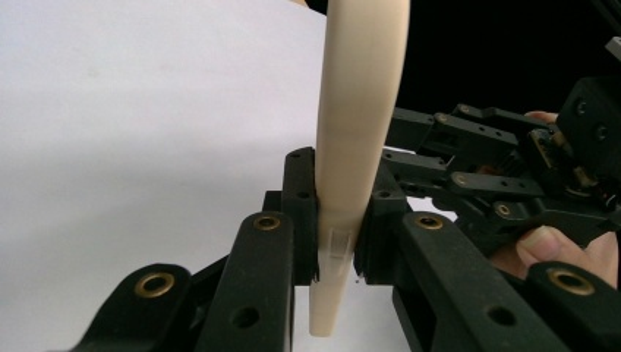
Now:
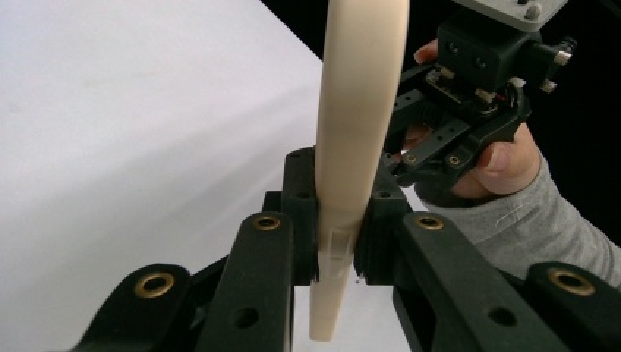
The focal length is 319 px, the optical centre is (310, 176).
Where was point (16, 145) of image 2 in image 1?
[83, 108]
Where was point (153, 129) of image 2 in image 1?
[210, 125]
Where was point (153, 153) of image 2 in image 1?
[204, 148]
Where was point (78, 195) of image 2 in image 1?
[123, 172]
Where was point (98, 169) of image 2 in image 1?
[149, 151]
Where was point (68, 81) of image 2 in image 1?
[146, 59]
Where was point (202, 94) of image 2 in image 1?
[264, 104]
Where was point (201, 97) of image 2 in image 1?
[262, 106]
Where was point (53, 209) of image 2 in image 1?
[96, 179]
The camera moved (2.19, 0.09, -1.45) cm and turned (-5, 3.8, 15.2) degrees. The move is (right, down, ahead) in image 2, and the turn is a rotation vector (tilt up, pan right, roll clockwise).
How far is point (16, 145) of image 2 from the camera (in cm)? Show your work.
In image 1: (83, 108)
Lens distortion: small
Without the rotation = (83, 108) rotated by (5, -3.8, -15.2) degrees = (31, 144)
Disparity in x = 31 - 16 = 15 px
Pixels from centre = 31 - 310 = -279 px
Depth = (focal length * move right - pixels from centre * move ahead) / disparity = (319 * 2.19 - (-279) * (-1.45)) / 15 = (698.61 - 404.55) / 15 = 294.06 / 15 = 19.6 cm
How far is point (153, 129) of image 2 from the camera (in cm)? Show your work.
In image 1: (210, 125)
Lens distortion: small
Without the rotation = (210, 125) rotated by (5, -3.8, -15.2) degrees = (171, 127)
Disparity in x = 171 - 153 = 18 px
Pixels from centre = 171 - 310 = -139 px
Depth = (focal length * move right - pixels from centre * move ahead) / disparity = (319 * 2.19 - (-139) * (-1.45)) / 18 = (698.61 - 201.55) / 18 = 497.06 / 18 = 27.6 cm
